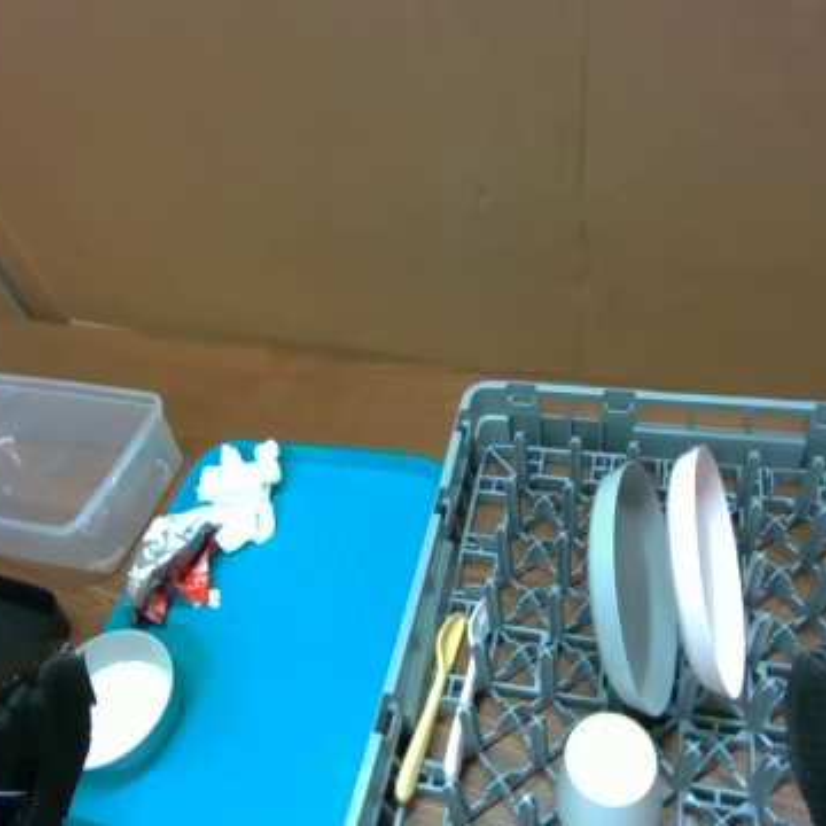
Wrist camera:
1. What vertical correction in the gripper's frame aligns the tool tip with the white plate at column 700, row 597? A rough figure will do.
Move the gripper 24 cm down.
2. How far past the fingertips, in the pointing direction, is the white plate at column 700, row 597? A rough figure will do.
That'd be 31 cm.
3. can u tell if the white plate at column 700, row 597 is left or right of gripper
Right, as far as I can tell.
